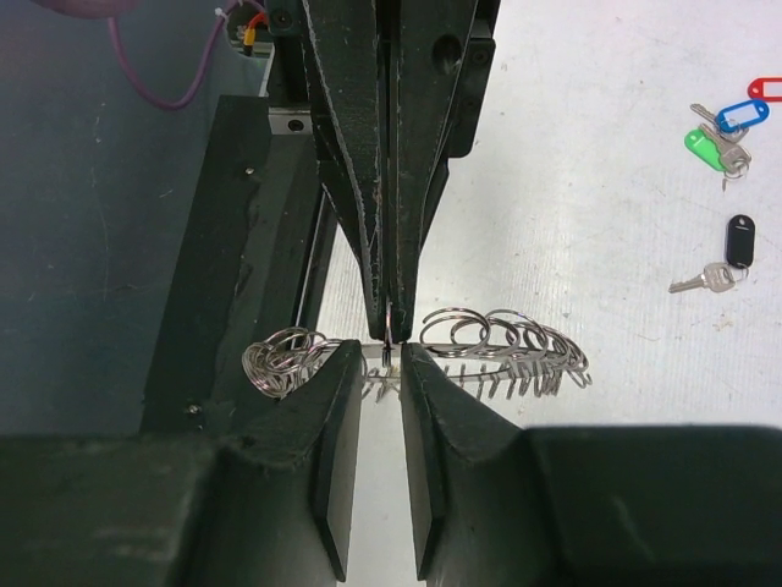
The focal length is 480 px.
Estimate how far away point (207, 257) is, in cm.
48.3
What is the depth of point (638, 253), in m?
0.425
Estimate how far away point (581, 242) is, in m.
0.435
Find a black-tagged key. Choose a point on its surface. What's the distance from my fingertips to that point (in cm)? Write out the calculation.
Where the fingertips would meet: at (379, 352), depth ≈ 14.9 cm
Black-tagged key: at (739, 243), depth ≈ 41.0 cm
Forward = object depth - fingertip depth = 41.0 - 14.9 = 26.1 cm
Right of the fingertips ≈ 30.6 cm
Down from the fingertips ≈ -6.0 cm
Straight-line distance = √(forward² + right² + down²) = √(26.1² + 30.6² + (-6.0)²) = 40.7 cm
